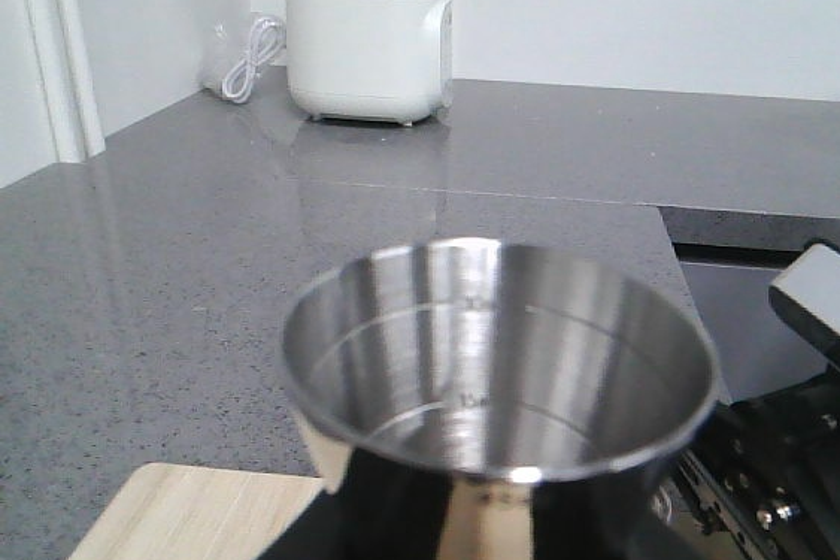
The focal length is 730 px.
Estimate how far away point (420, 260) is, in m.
0.10
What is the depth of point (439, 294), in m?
0.11
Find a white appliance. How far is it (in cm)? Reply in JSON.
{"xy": [369, 20], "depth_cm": 83.2}
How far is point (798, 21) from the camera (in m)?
1.15
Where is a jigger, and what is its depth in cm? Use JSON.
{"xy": [499, 399], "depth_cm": 11.8}
